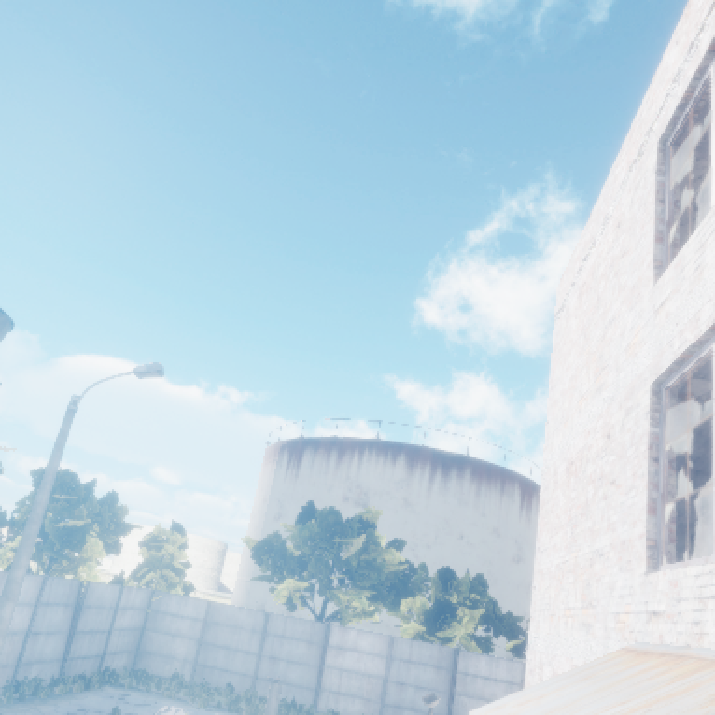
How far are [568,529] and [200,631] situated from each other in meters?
22.3

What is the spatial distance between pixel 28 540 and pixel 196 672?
13974 mm

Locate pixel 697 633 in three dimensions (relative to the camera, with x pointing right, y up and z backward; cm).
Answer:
(287, -236, -492)

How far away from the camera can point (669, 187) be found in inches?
320

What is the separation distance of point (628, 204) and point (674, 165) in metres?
1.12

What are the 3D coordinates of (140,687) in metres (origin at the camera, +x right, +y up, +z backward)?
(-8.66, -13.23, -22.25)

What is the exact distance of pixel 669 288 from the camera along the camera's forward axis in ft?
23.2

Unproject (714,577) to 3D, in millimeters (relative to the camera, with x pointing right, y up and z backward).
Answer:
(2924, -1830, -4828)

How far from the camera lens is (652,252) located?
791cm

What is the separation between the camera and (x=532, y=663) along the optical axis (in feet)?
34.8

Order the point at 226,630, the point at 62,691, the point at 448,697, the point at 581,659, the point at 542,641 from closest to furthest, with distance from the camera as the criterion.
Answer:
the point at 581,659, the point at 542,641, the point at 62,691, the point at 448,697, the point at 226,630

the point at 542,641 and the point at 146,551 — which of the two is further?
the point at 146,551

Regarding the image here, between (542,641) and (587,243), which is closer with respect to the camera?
(542,641)

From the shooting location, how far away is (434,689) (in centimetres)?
2480

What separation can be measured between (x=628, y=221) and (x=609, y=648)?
6.06 meters

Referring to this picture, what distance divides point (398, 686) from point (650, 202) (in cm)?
2353

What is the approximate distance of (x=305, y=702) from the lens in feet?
81.6

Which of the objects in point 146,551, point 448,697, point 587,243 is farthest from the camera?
point 146,551

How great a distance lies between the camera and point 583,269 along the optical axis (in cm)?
1190

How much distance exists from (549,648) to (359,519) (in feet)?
70.9

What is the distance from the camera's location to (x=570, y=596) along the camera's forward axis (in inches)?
351

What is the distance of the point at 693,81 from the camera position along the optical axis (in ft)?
25.0

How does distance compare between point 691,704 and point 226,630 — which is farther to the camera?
point 226,630
